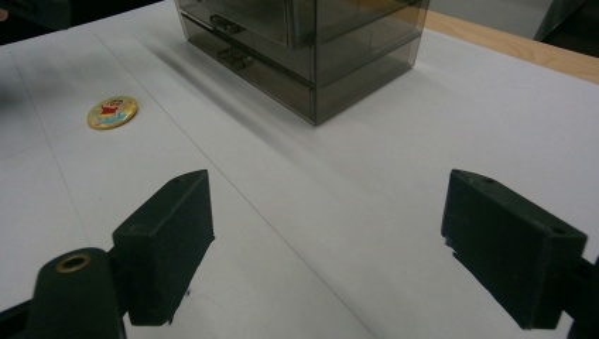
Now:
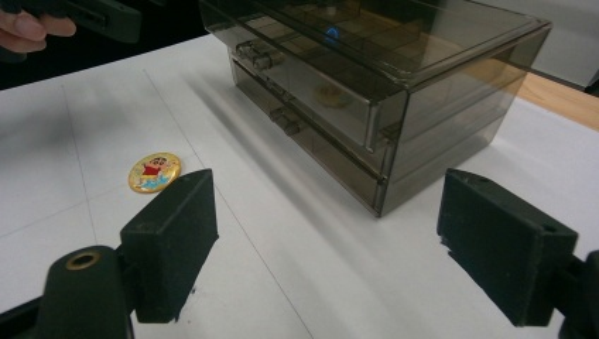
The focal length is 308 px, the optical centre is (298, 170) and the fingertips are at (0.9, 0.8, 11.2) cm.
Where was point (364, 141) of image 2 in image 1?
[285, 40]
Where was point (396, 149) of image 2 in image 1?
[316, 49]
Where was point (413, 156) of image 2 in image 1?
[335, 61]
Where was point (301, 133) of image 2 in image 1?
[247, 68]
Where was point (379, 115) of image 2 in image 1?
[293, 12]
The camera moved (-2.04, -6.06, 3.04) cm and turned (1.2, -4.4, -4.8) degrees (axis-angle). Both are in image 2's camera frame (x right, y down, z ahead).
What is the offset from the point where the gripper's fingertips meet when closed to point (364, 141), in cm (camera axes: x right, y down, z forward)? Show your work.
In image 1: (285, 40)
Lens distortion: small
Corrected for the turn = (285, 40) rotated by (-1.2, 4.4, 4.8) degrees = (319, 48)
Shift in y = 48 − 141 = -93 px
Pixels from centre = 48 − 170 = -122 px
Depth = (focal length × move down − pixels from centre × move ahead) ÷ shift = (308 × (-6.06) − (-122) × 3.04) ÷ (-93) = (-1866.48 − (-370.88)) ÷ (-93) = -1495.6 ÷ (-93) = 16.1 cm
Right of the camera = (x − centre x) × depth ÷ focal length = (364 − 298) × 16.1 ÷ 308 = 3.5 cm
Down from the camera = (y − centre y) × depth ÷ focal length = (141 − 170) × 16.1 ÷ 308 = -1.5 cm
From the fingertips = (right, down, depth) − fingertips = (3.5, -1.5, 16.1) − (0.9, 0.8, 11.2) = (2.6, -2.3, 4.9) cm
Would the fingertips close on that exact spot? no
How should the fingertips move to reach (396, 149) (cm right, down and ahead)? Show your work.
In image 1: (316, 49)
Lens distortion: small
Corrected for the turn = (316, 49) rotated by (-1.2, 4.4, 4.8) degrees = (349, 58)
Shift in y = 58 − 149 = -91 px
Pixels from centre = 58 − 170 = -112 px
Depth = (focal length × move down − pixels from centre × move ahead) ÷ shift = (308 × (-6.06) − (-112) × 3.04) ÷ (-91) = (-1866.48 − (-340.48)) ÷ (-91) = -1526 ÷ (-91) = 16.8 cm
Right of the camera = (x − centre x) × depth ÷ focal length = (396 − 298) × 16.8 ÷ 308 = 5.3 cm
Down from the camera = (y − centre y) × depth ÷ focal length = (149 − 170) × 16.8 ÷ 308 = -1.1 cm
From the fingertips = (right, down, depth) − fingertips = (5.3, -1.1, 16.8) − (0.9, 0.8, 11.2) = (4.4, -1.9, 5.6) cm
Would the fingertips close on that exact spot? no
